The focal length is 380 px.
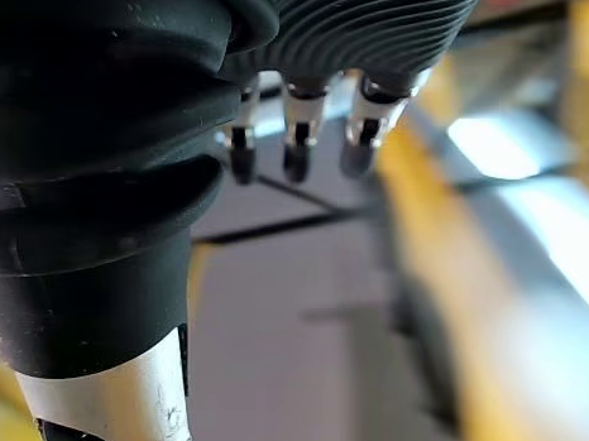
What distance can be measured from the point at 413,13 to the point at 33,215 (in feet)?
0.273

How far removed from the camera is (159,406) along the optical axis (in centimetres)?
7.4

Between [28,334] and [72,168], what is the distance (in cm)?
3.3

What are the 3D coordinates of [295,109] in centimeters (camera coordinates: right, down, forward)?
(0.0, -4.9, 17.0)

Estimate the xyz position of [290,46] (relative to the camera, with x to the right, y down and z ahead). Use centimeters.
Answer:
(-0.1, -4.1, 9.0)

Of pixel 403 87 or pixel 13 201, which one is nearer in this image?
pixel 13 201

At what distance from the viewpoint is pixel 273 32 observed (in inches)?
2.70

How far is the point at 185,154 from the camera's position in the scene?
6.4 centimetres

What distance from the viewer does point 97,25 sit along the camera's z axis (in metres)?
0.044

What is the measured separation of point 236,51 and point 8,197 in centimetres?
4.8

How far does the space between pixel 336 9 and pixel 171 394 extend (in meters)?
0.085

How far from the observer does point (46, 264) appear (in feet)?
0.164

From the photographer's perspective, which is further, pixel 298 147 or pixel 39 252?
pixel 298 147

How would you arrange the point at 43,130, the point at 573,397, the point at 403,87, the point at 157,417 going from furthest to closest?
1. the point at 573,397
2. the point at 403,87
3. the point at 157,417
4. the point at 43,130

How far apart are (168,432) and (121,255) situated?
4.7 centimetres

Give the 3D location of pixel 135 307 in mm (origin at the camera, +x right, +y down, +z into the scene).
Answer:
(-27, 15, 63)

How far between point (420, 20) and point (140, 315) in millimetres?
85

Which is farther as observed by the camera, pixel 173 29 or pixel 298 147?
pixel 298 147

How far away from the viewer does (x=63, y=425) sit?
0.067 m

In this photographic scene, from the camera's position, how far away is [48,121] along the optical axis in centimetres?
4.4

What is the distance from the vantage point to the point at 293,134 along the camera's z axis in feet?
0.598

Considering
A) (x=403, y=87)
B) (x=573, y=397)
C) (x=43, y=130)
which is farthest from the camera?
(x=573, y=397)

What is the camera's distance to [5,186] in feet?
0.157
